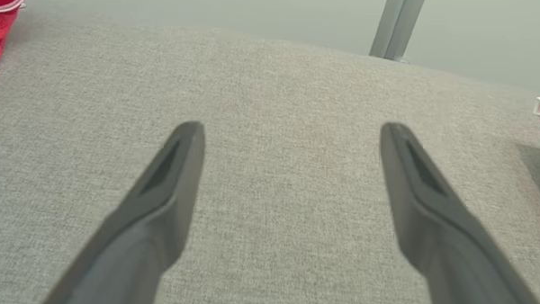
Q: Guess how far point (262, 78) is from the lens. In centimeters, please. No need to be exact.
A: ~36 centimeters
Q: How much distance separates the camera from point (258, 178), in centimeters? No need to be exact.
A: ~27 centimeters
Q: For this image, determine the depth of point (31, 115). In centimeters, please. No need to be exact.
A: ~28 centimeters
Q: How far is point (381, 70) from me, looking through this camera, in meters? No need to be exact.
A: ~0.43 meters
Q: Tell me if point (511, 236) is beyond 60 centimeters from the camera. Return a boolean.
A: false
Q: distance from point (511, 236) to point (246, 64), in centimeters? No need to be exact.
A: ~24 centimeters
